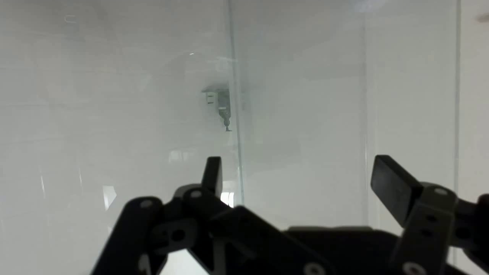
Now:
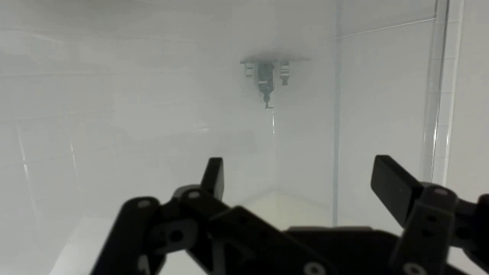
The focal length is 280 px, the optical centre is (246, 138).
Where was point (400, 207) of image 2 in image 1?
on the gripper
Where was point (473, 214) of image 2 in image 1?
on the gripper
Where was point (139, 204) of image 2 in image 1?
on the gripper
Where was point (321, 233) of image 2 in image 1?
on the gripper
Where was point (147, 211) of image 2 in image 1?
on the gripper
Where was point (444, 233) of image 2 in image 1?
on the gripper
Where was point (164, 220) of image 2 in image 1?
on the gripper
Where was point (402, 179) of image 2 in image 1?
on the gripper
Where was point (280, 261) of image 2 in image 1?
on the gripper
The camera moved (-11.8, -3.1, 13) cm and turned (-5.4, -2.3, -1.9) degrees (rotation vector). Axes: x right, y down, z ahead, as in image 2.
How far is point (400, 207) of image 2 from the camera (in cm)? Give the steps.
Match in image 1: it moves with the camera, so can't triangulate
Estimated depth ~ 13.3 cm
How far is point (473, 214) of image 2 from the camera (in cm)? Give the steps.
Match in image 1: it moves with the camera, so can't triangulate
Estimated depth ~ 11.1 cm
